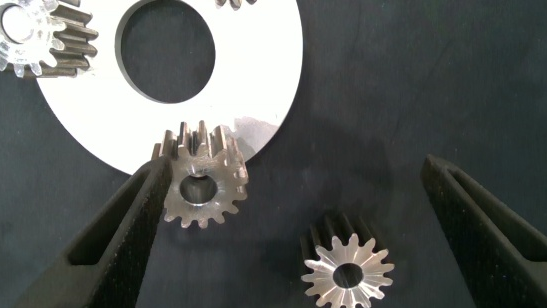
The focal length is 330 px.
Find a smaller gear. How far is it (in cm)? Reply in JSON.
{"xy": [347, 269], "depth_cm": 17.9}
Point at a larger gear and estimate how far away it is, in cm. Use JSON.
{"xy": [209, 180], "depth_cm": 13.7}
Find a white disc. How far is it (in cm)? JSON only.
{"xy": [114, 119], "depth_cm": 16.9}
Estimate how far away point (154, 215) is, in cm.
10.8
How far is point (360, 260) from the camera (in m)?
0.170
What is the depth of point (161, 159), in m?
0.119
